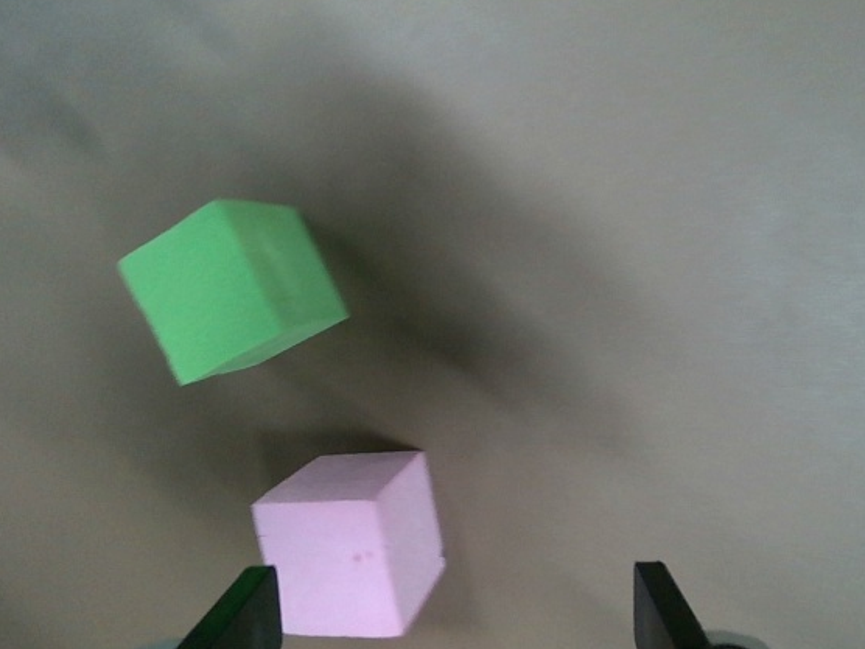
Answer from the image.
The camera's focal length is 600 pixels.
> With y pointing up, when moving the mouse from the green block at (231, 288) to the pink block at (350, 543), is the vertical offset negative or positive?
negative
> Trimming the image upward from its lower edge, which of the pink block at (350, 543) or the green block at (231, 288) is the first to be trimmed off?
the pink block
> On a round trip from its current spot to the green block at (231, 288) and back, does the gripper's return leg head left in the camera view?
no
